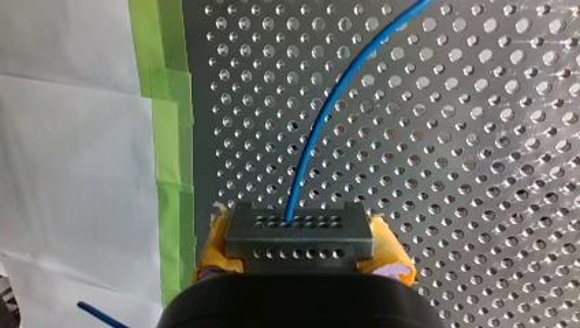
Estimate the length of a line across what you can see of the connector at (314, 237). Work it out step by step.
Physical span ≈ 4.4 cm
Opposite edges: (226, 237), (371, 237)
Apparent span = 371 − 226 = 145 px
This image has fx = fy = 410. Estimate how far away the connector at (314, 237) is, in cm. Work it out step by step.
Distance = focal length × physical span ÷ apparent span = 410 × 4.4 ÷ 145 = 12.4 cm
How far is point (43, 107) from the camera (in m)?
0.424
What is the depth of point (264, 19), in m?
0.322
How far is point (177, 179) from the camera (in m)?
0.399
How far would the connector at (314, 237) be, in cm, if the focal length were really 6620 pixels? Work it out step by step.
Distance = focal length × physical span ÷ apparent span = 6620 × 4.4 ÷ 145 = 200.9 cm
